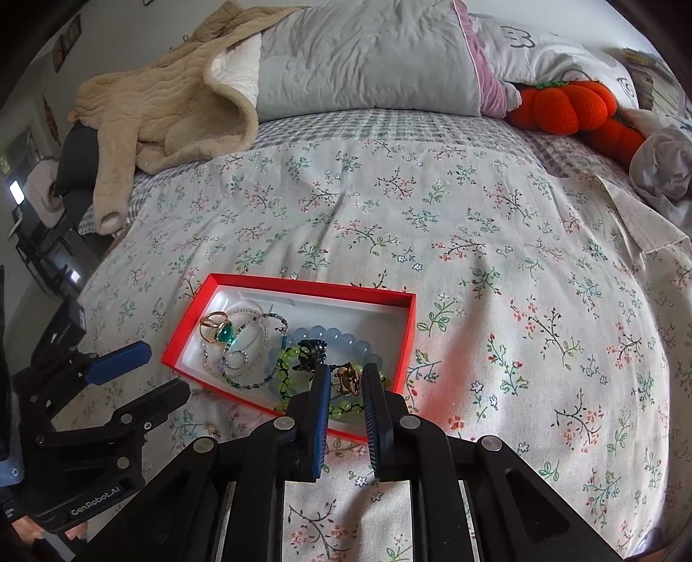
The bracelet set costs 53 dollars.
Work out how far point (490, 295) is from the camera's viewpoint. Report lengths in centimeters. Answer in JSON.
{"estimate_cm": 20.7}

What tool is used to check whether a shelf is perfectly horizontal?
A spirit level

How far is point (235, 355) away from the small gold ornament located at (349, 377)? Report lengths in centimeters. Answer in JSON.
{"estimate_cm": 9.5}

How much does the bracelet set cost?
53 dollars

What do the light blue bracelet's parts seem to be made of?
Glass or stone beads

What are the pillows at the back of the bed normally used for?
Resting the head while sleeping

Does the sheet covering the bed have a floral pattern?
Yes, it does

